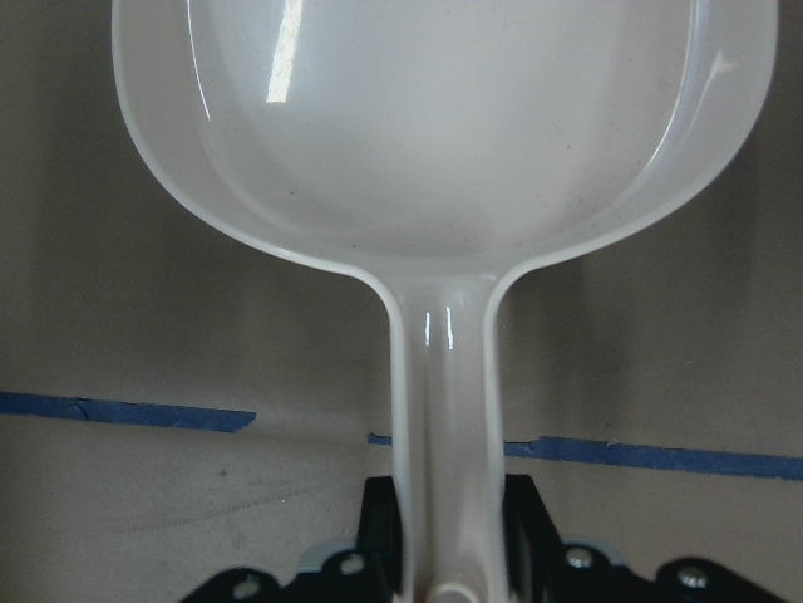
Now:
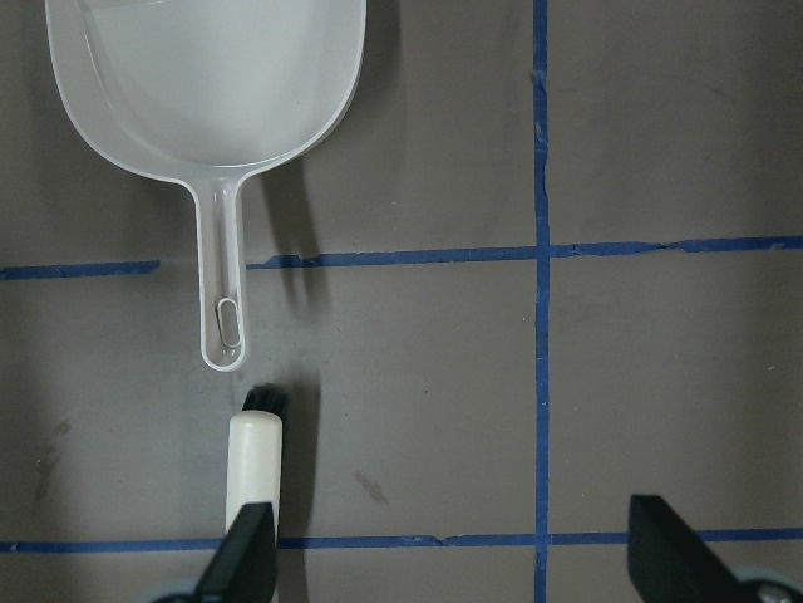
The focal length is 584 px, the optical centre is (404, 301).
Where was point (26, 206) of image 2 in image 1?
[36, 289]
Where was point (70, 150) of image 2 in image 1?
[126, 201]
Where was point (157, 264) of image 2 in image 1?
[250, 418]
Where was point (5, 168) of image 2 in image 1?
[8, 220]
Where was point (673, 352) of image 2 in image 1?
out of view
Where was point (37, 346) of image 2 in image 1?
[23, 530]
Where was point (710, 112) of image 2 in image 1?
out of view
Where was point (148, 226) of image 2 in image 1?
[246, 351]
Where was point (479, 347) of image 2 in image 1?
out of view
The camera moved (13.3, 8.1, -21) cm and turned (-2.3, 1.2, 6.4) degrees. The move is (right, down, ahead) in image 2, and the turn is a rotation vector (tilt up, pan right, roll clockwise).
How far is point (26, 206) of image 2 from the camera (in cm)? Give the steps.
Match in image 1: (36, 289)
Lens distortion: small
Without the rotation = (36, 289) rotated by (2.3, -1.2, -6.4) degrees = (18, 308)
Shift in y = 308 - 206 = 102 px
Pixels from centre = 308 - 301 = 7 px
Depth = (focal length × move down - pixels from centre × move ahead) / shift = (584 × 8.1 - 7 × (-21)) / 102 = (4730.4 - (-147)) / 102 = 4877.4 / 102 = 47.8 cm
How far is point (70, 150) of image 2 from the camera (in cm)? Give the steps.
Match in image 1: (126, 201)
Lens distortion: small
Without the rotation = (126, 201) rotated by (2.3, -1.2, -6.4) degrees = (98, 209)
Shift in y = 209 - 150 = 59 px
Pixels from centre = 209 - 301 = -92 px
Depth = (focal length × move down - pixels from centre × move ahead) / shift = (584 × 8.1 - (-92) × (-21)) / 59 = (4730.4 - 1932) / 59 = 2798.4 / 59 = 47.4 cm
